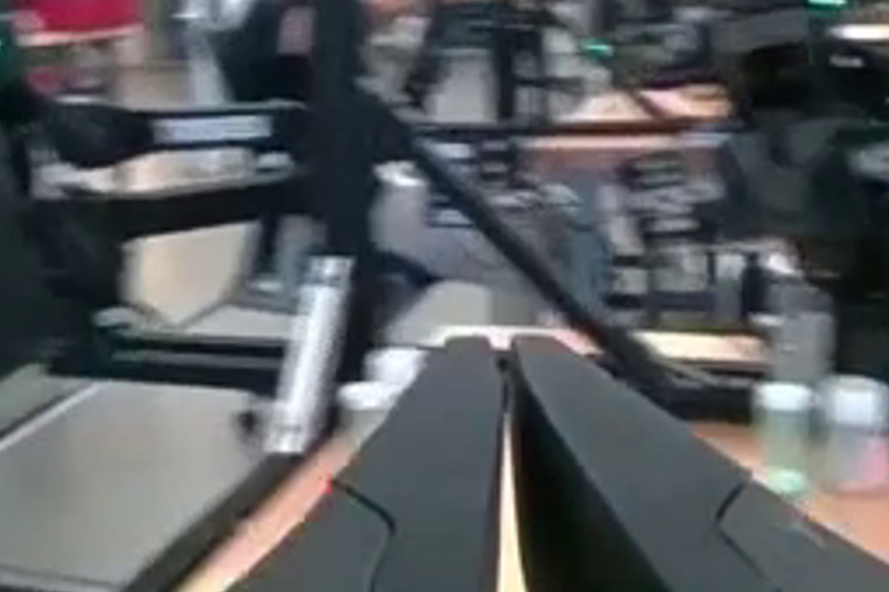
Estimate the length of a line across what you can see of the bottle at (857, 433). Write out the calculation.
Physical span: about 6.8 cm
Edges: (857, 376), (857, 492)
Apparent span = 492 - 376 = 116 px
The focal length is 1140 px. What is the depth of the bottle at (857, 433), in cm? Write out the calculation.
Distance from the camera = focal length * physical span / apparent span = 1140 * 6.8 / 116 = 66.8 cm
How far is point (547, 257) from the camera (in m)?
0.823
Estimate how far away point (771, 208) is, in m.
0.593
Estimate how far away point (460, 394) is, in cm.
9.0
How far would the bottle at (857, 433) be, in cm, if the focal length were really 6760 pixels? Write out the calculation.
Distance from the camera = focal length * physical span / apparent span = 6760 * 6.8 / 116 = 396.3 cm
